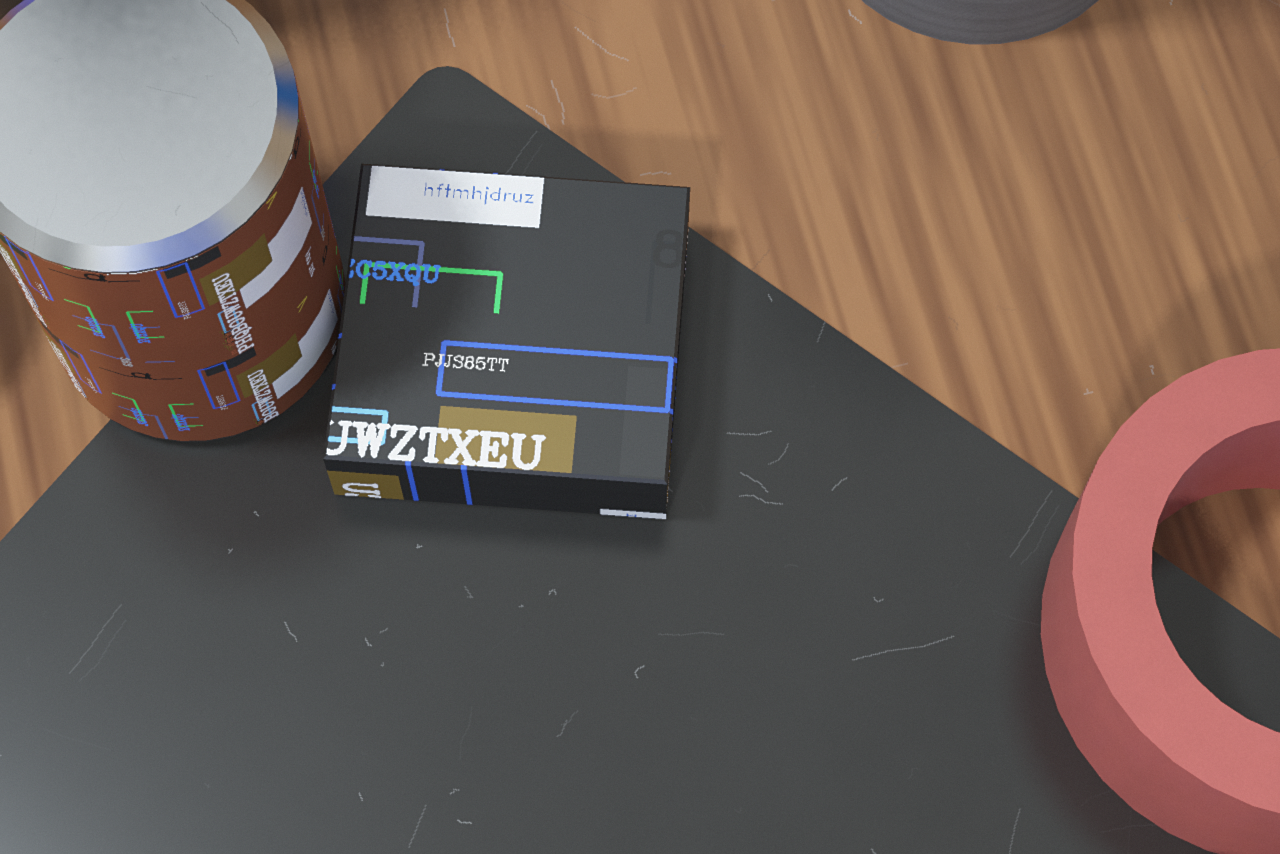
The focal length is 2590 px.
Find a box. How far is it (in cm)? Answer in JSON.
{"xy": [509, 341], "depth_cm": 62.2}
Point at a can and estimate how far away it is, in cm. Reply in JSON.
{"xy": [167, 210], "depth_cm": 54.2}
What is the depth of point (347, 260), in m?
0.66
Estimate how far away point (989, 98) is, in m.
0.68
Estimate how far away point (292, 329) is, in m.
0.61
